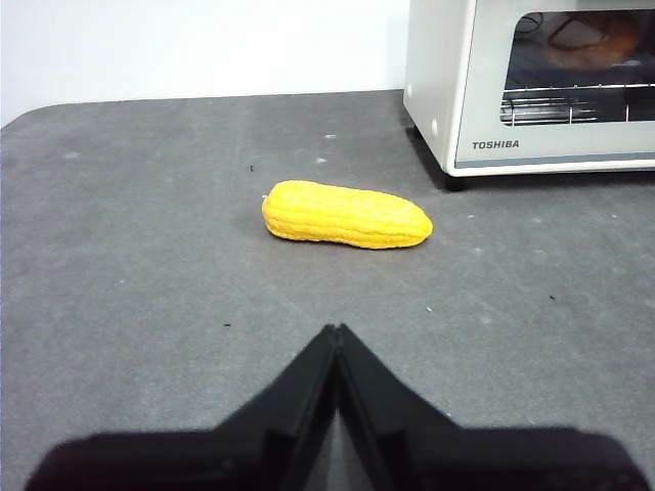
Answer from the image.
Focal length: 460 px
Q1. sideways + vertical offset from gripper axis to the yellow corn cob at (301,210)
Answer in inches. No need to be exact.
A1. left by 1 inch, then down by 1 inch

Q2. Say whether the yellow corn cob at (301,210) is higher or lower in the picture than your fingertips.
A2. higher

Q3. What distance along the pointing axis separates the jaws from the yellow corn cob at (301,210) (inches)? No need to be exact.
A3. 9 inches

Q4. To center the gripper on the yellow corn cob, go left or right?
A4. left

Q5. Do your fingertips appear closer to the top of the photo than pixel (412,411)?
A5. yes

